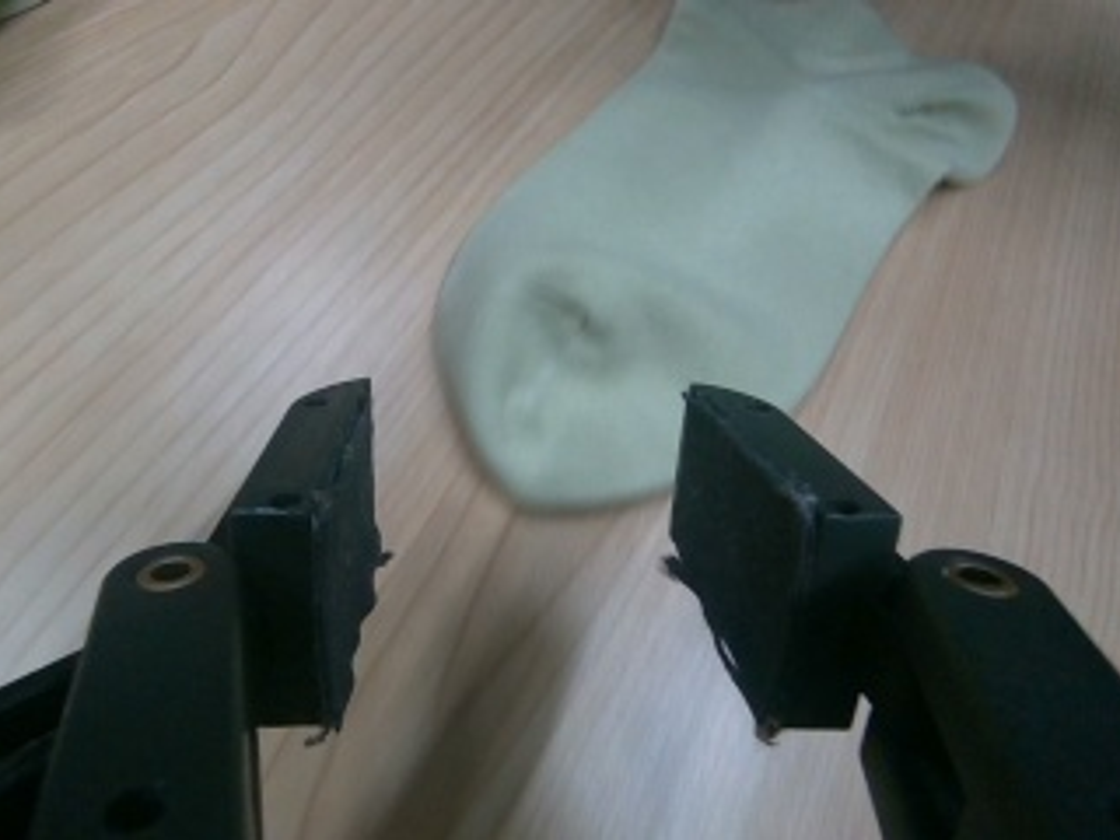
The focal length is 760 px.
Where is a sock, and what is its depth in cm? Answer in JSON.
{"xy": [663, 271], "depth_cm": 15.9}
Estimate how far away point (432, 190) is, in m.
0.168
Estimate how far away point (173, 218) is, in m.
0.153
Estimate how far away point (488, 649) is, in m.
0.118
